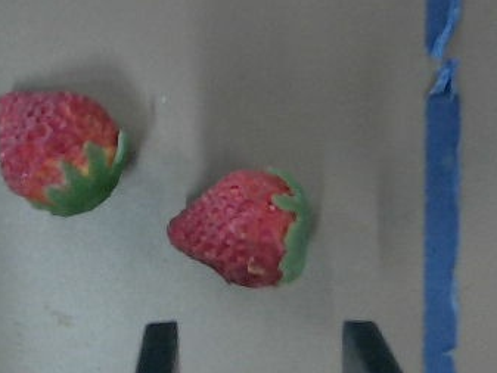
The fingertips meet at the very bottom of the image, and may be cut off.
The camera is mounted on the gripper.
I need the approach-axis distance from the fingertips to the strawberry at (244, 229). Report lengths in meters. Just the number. 0.012
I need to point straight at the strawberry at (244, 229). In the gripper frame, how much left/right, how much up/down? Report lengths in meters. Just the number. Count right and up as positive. [-0.004, 0.029]
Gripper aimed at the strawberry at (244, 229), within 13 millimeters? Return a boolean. false
